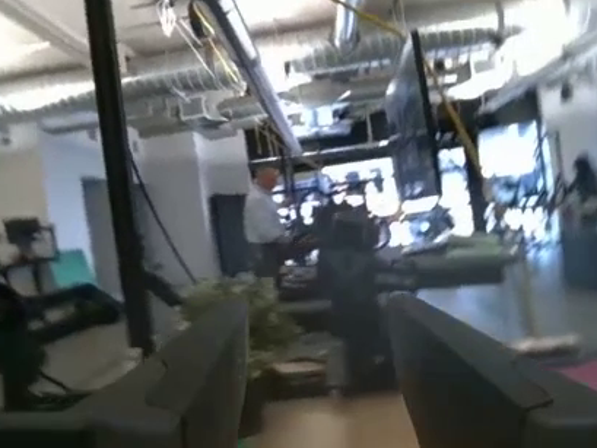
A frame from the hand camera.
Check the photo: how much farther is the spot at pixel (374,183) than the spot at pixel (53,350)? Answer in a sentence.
The depth of the spot at pixel (374,183) minus the depth of the spot at pixel (53,350) comes out to 424 centimetres.
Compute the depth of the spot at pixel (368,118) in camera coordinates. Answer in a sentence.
Relative to the camera, the spot at pixel (368,118) sits at a depth of 524 centimetres.
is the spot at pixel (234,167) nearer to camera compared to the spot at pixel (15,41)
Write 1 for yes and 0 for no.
0
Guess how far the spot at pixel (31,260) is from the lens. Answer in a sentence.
The camera is separated from the spot at pixel (31,260) by 438 centimetres.
